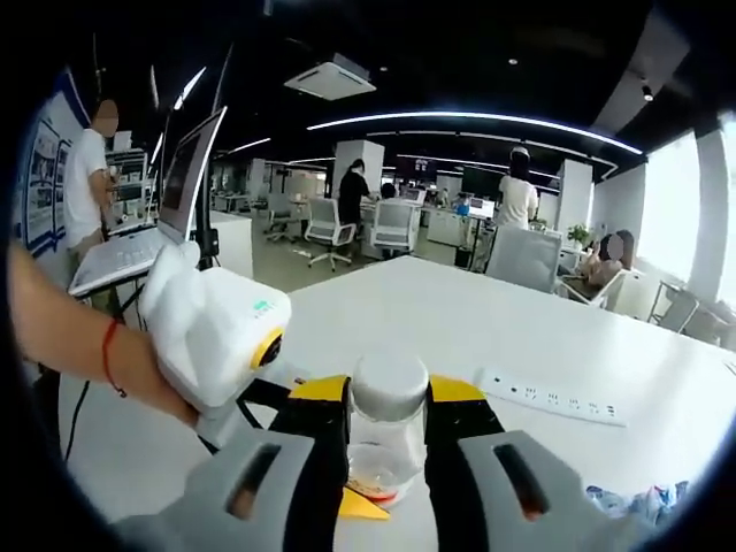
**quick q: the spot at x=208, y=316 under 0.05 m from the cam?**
no

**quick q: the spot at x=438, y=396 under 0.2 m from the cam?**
yes

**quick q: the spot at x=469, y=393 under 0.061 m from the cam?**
no

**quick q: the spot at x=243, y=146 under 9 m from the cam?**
yes

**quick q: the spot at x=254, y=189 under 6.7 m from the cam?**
yes

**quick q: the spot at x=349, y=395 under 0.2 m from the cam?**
yes

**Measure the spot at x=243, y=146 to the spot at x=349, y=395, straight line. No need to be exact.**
Best guess: 6.00 m.

